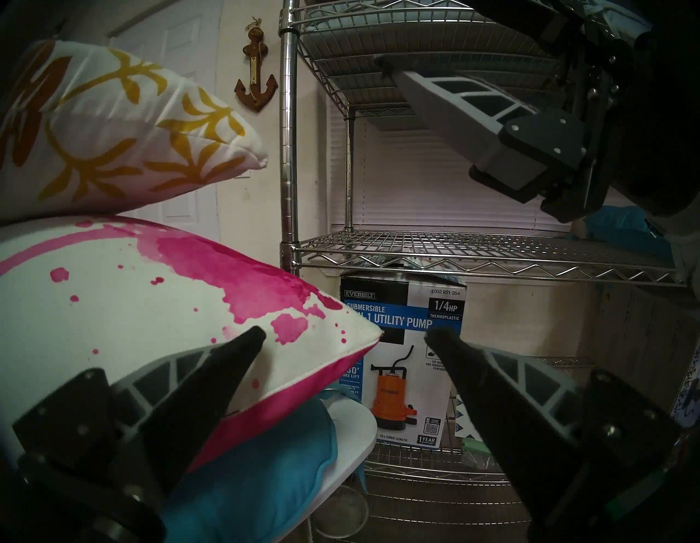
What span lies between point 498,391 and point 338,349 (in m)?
0.104

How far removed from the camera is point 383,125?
86.8 cm

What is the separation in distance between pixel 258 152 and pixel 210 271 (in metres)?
0.100

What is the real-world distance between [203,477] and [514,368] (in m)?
0.187

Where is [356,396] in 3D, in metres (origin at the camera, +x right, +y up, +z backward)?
(0.017, -0.232, -0.476)

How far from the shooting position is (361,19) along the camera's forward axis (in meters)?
0.350

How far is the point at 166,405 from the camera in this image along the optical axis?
6.2cm

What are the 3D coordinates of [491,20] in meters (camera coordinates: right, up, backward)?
(0.213, 0.369, -0.310)

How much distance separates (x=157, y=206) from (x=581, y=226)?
64.38 inches

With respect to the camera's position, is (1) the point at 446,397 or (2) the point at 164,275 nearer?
(2) the point at 164,275

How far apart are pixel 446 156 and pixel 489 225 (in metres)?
0.273

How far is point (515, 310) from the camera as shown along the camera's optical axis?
83.9 centimetres

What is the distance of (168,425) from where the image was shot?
0.062 meters

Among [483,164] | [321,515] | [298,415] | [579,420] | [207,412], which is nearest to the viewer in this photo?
[579,420]

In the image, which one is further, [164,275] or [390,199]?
[390,199]

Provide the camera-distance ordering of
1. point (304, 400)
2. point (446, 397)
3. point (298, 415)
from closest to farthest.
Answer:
point (304, 400) < point (298, 415) < point (446, 397)

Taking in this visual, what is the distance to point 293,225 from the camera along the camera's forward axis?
40.1cm

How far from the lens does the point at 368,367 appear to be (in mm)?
464

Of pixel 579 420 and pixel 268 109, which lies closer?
pixel 579 420

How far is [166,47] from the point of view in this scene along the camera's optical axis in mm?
931

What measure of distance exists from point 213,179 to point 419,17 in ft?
1.313

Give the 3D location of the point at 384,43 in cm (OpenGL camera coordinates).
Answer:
(6.4, 39.5, -41.4)

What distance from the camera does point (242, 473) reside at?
0.513 feet
